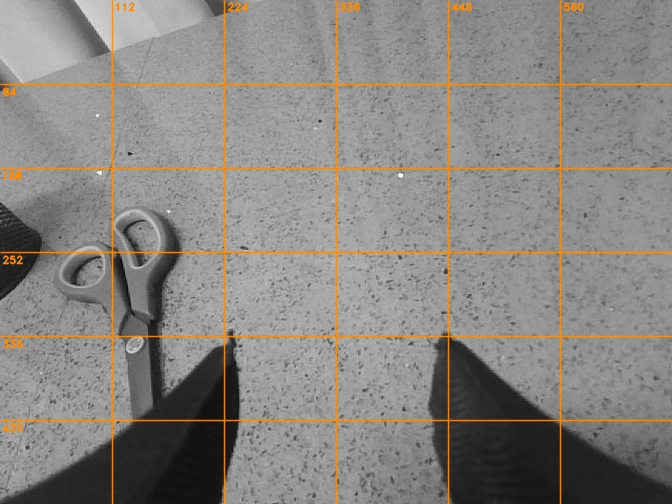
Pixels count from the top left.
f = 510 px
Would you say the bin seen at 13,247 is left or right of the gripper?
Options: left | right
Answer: left
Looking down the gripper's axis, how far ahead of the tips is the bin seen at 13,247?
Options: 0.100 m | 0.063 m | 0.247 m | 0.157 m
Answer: 0.247 m
